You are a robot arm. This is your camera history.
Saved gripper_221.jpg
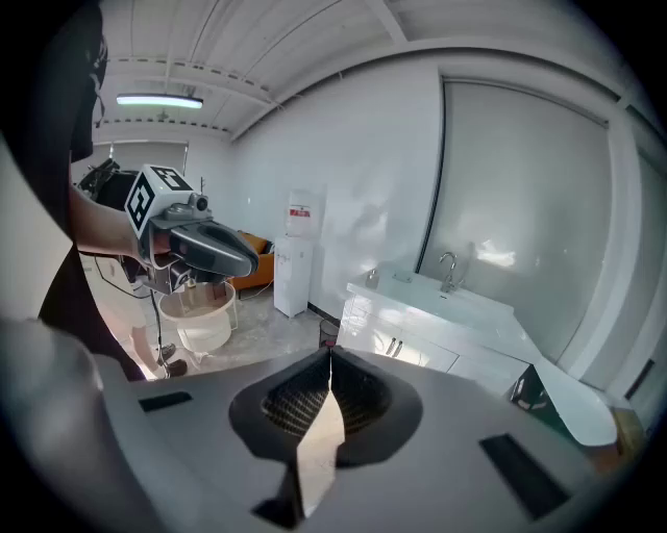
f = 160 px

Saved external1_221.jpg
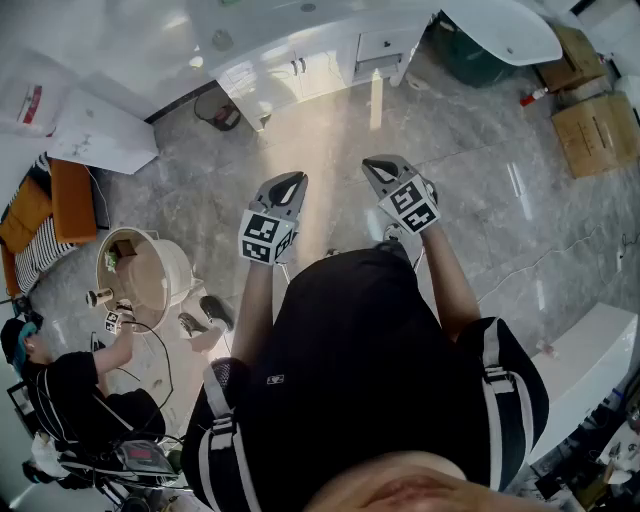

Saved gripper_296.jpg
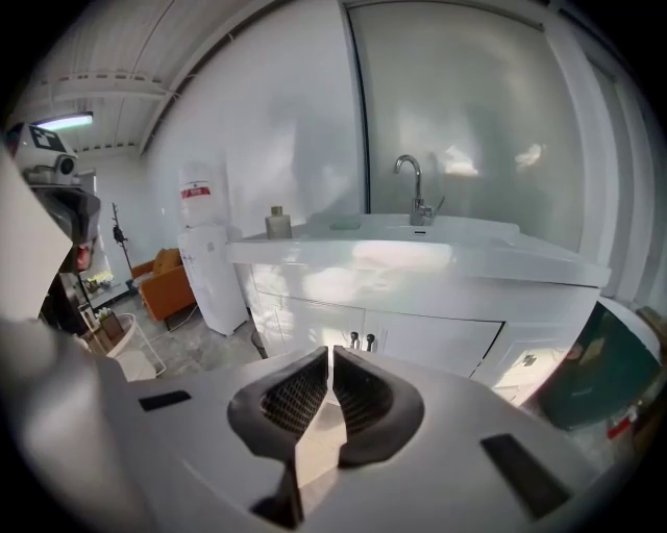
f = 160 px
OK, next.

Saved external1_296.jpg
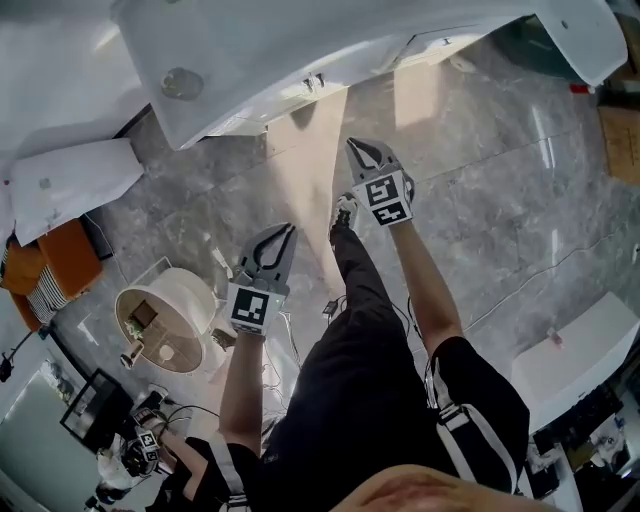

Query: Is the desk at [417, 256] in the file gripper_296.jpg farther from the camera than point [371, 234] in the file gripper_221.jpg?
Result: Nope.
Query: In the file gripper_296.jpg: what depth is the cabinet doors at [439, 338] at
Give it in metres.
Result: 0.27 metres.
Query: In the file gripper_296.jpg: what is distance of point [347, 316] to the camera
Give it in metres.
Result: 0.33 metres.
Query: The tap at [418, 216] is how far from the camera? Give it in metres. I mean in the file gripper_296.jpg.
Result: 0.54 metres.
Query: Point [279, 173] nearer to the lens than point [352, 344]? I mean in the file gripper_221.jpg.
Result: Nope.
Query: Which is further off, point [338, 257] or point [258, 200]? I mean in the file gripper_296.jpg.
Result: Point [258, 200].
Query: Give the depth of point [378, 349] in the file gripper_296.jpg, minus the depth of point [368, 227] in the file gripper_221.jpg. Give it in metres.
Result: -0.86 metres.
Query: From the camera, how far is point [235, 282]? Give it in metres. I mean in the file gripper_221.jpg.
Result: 1.63 metres.
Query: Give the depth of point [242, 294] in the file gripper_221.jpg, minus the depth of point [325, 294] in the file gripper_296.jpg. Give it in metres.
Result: 1.51 metres.
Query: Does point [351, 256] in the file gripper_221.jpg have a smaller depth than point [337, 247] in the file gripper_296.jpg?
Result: Nope.
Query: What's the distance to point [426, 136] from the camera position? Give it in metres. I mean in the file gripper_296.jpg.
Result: 0.55 metres.
